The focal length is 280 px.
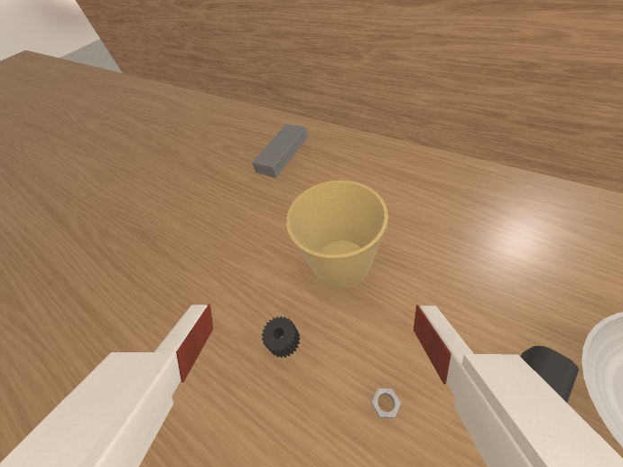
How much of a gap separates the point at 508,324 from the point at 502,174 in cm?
19.7

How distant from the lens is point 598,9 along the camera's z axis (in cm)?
41.3

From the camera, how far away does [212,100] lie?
0.594 meters

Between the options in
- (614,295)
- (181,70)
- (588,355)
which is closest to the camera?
(588,355)

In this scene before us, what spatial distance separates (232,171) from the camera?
17.25 inches

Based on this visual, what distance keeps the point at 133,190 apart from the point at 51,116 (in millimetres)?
459

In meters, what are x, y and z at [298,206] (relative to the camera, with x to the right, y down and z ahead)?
(-0.013, -0.026, 0.266)

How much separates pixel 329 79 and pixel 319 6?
156 millimetres

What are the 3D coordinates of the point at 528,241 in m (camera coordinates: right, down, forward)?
(0.226, 0.008, 0.293)

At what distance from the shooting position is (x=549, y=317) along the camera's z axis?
0.808ft

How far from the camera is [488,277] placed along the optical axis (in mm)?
276

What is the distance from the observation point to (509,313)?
0.253 meters

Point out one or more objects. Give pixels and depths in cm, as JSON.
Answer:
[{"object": "cup", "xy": [338, 230], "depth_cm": 31.3}, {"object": "nut", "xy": [395, 399], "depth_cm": 21.7}, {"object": "gear", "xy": [276, 331], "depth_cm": 25.8}, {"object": "block", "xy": [280, 150], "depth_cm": 41.8}]

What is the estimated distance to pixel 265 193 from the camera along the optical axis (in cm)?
39.6

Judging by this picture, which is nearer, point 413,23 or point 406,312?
point 406,312

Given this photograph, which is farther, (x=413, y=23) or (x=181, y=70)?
(x=181, y=70)

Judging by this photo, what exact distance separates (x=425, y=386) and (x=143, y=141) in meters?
0.596

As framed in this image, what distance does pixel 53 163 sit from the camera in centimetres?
53.3
